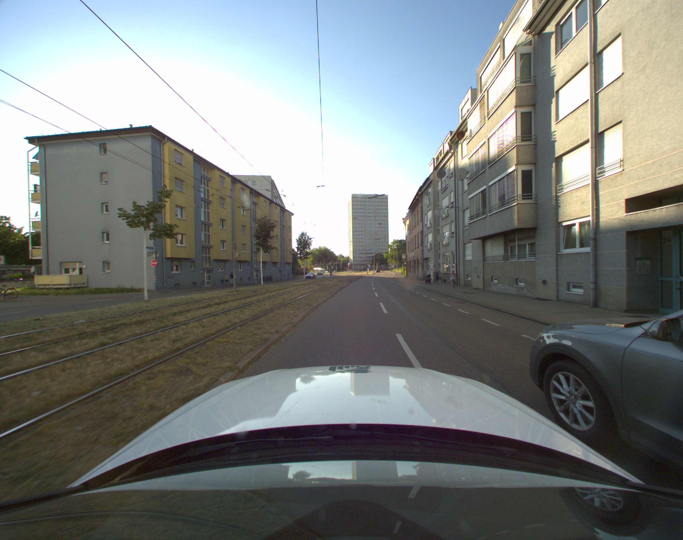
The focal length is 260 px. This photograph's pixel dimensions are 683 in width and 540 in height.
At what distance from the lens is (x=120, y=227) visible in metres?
24.1

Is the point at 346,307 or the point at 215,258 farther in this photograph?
the point at 215,258

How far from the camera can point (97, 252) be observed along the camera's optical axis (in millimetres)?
24481

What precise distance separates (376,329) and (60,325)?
805 centimetres

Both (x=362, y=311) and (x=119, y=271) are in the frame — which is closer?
(x=362, y=311)

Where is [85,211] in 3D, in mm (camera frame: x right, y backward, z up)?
(-25172, -24659, 5433)

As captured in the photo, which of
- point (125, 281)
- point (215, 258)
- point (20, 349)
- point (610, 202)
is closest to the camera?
point (20, 349)

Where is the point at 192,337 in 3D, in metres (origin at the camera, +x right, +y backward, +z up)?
(-3.09, -5.14, -1.37)

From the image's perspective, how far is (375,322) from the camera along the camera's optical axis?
7.58m

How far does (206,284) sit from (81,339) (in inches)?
1144

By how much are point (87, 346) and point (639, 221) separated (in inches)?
544

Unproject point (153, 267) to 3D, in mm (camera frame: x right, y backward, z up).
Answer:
(-17916, -23752, 71)

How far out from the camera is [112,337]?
16.8 ft

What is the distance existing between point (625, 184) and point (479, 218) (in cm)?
794

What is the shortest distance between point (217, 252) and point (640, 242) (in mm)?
35119

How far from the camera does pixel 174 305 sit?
33.4 feet

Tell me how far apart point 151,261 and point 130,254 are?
2252 mm

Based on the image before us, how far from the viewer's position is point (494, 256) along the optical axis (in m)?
16.2

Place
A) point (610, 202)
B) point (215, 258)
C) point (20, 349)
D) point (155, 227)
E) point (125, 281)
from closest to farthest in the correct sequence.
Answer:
1. point (20, 349)
2. point (610, 202)
3. point (155, 227)
4. point (125, 281)
5. point (215, 258)

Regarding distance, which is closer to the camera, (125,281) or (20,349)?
(20,349)

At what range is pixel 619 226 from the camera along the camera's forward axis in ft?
26.8

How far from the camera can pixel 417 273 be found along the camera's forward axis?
4125 cm

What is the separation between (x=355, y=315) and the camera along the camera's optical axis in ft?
28.6
